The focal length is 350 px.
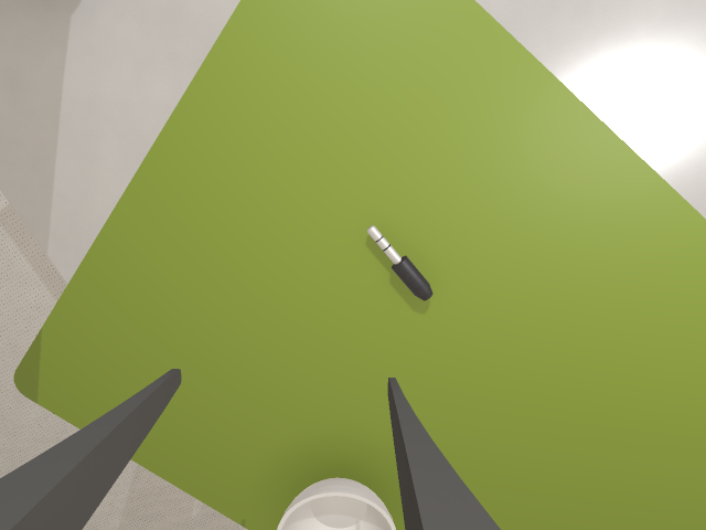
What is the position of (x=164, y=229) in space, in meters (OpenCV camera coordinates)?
(-0.126, -0.024, 0.236)

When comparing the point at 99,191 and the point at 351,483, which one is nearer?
the point at 99,191

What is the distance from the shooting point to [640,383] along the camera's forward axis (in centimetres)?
26.0

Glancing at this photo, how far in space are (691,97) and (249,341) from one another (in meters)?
0.324

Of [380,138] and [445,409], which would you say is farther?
[445,409]

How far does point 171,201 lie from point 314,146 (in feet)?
0.332

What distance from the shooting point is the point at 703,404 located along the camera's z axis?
26.3 cm

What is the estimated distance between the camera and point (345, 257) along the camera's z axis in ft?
0.785

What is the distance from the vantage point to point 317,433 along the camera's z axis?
27.2 cm

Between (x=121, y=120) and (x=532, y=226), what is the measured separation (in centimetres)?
27.2

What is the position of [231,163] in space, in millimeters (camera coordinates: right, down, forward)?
(-78, -65, 226)

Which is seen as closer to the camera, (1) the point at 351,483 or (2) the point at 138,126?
(2) the point at 138,126

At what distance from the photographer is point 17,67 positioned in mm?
214

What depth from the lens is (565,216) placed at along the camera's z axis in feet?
0.760

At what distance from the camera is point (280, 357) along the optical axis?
257mm

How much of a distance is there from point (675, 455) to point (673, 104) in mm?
259

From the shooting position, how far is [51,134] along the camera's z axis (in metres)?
0.223
